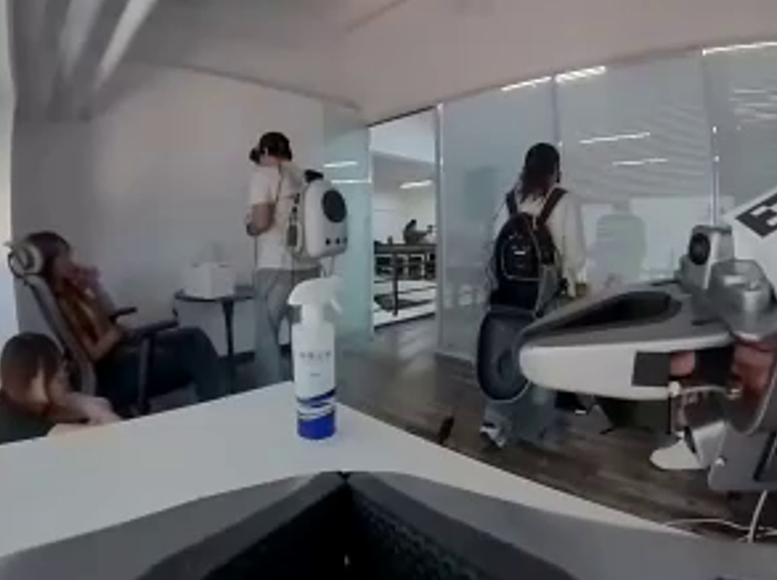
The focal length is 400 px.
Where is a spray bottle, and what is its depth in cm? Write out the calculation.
Position in the image: (311, 369)
Edge pixels: (311, 282), (317, 438)
Apparent span = √((317 − 311)² + (438 − 282)²) = 156 px
Actual span ≈ 23.0 cm
Depth = focal length × actual span ÷ apparent span = 400 × 23.0 ÷ 156 = 59.0 cm
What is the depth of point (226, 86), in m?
3.152
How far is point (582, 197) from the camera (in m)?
2.664
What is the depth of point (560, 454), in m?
1.816
